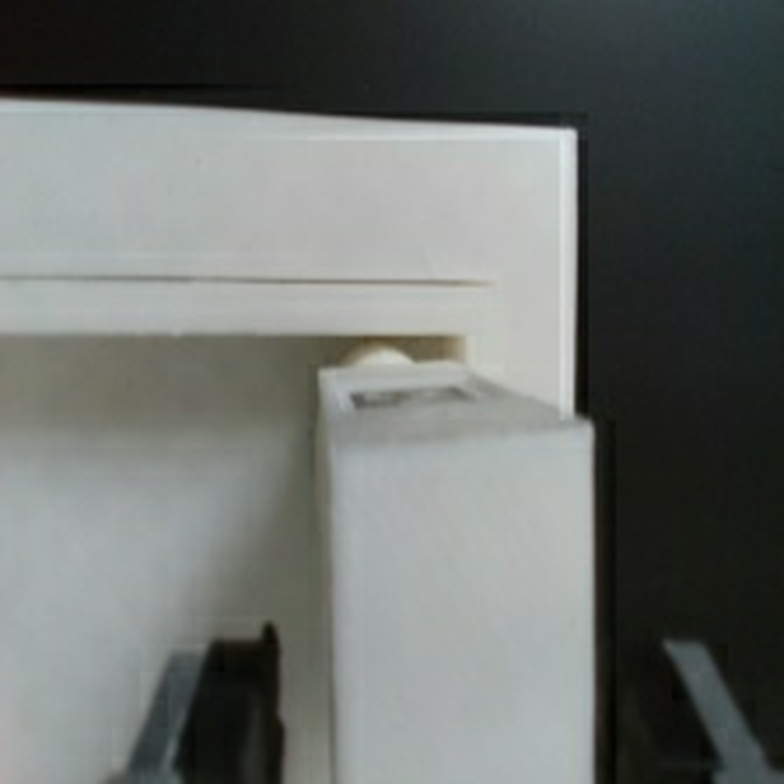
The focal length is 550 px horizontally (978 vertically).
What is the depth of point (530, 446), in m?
0.062
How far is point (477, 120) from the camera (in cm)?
15.5
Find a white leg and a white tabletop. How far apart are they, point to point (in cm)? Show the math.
White leg: pixel (456, 579), depth ≈ 6.2 cm
White tabletop: pixel (211, 421), depth ≈ 14.5 cm
Difference in the image plane ≈ 5.6 cm
Depth difference = 14.5 - 6.2 = 8.3 cm
Distance = √(difference in the image plane² + depth difference²) = √(5.6² + 8.3²) = 10.0 cm
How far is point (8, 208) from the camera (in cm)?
11.2
